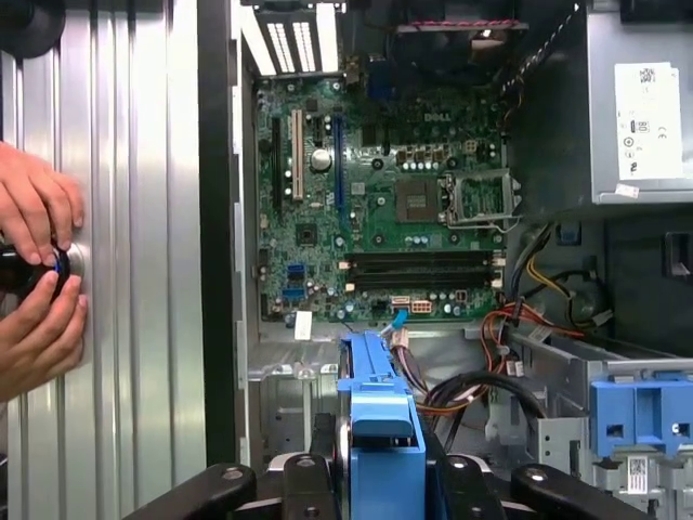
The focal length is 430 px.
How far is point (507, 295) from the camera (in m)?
0.428
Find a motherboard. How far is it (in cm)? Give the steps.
Position in the image: (388, 197)
Edges: (259, 200), (514, 200)
Size in the image = 514 − 259 = 255 px
True size ≈ 24.6 cm
Depth = focal length × true size / size in the image = 430 × 24.6 / 255 = 41.5 cm
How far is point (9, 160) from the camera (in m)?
0.400
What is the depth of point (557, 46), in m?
0.325
